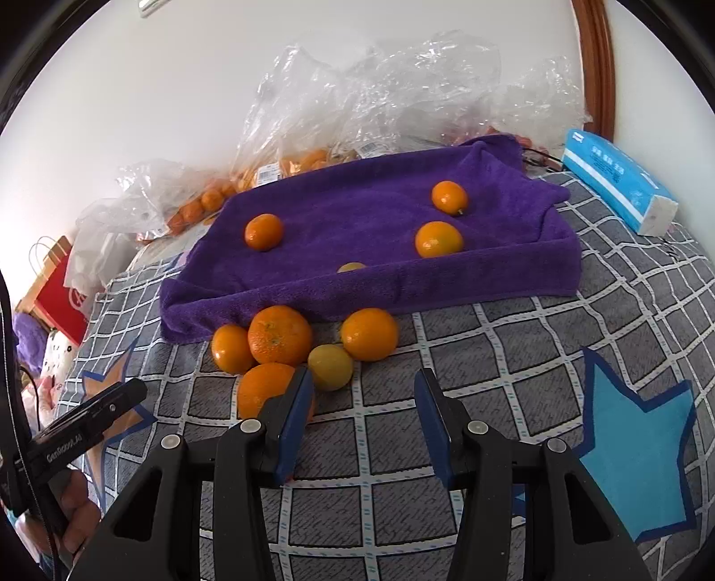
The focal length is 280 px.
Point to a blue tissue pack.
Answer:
(617, 181)

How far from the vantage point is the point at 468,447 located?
0.064 m

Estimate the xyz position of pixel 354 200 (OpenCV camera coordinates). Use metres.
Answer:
(-0.010, -0.116, 0.292)

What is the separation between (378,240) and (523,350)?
0.485 feet

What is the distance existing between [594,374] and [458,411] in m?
0.116

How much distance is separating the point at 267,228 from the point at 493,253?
0.201 m

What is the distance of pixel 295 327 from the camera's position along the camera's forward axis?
6.35 inches

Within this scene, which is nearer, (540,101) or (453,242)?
(453,242)

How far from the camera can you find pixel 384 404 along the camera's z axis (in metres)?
0.143

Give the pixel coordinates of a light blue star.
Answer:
[644, 452]

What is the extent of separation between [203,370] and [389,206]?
0.748 ft

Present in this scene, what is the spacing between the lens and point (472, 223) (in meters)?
0.224

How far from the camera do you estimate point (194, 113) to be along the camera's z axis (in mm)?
348

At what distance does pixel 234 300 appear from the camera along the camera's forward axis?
17.5 cm

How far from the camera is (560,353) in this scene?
0.134 m

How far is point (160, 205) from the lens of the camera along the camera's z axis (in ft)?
1.038

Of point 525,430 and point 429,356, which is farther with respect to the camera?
point 429,356

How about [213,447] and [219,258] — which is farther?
[219,258]

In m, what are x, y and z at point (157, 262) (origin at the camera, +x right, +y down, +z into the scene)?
(-0.310, -0.063, 0.327)
